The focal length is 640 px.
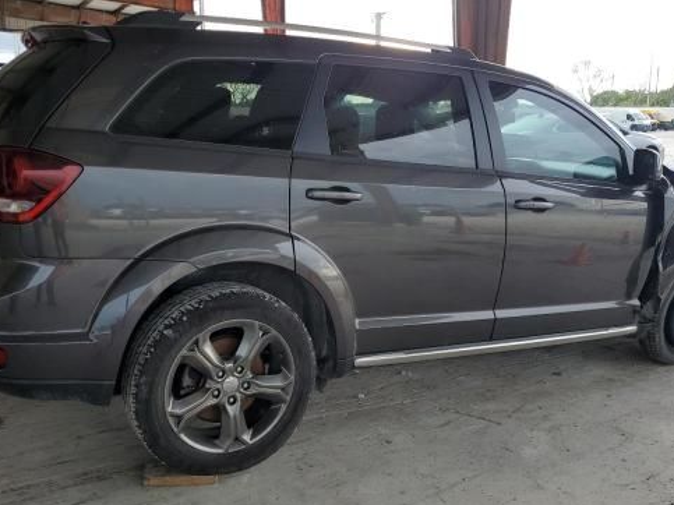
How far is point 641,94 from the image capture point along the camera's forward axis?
252ft

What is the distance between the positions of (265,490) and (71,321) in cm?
100

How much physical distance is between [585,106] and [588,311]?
112cm

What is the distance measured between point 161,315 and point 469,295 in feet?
4.75

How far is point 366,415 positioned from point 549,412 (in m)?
0.96

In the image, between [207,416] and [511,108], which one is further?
[511,108]

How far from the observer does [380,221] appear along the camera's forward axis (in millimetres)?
2757

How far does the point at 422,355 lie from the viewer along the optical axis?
3.01 m

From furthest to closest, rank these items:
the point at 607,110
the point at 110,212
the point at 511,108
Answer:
1. the point at 607,110
2. the point at 511,108
3. the point at 110,212

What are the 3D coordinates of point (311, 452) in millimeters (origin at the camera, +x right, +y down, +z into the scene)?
(-112, 894, 2839)

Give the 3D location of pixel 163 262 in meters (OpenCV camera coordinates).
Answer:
(-0.64, 0.04, 2.38)

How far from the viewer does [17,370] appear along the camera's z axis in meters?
2.28

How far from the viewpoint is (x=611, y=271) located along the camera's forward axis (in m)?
3.50

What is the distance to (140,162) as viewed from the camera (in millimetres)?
2320

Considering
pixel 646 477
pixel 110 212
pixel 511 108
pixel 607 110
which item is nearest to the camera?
pixel 110 212

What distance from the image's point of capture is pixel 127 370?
7.92 feet

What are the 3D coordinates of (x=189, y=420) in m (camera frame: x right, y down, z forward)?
(-0.59, 0.67, 2.53)

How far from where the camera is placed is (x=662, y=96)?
72.6 meters

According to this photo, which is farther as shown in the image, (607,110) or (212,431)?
(607,110)

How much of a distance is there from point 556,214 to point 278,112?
151cm

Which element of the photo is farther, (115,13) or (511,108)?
(115,13)

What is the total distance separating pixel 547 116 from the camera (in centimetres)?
340

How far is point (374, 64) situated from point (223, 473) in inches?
74.3
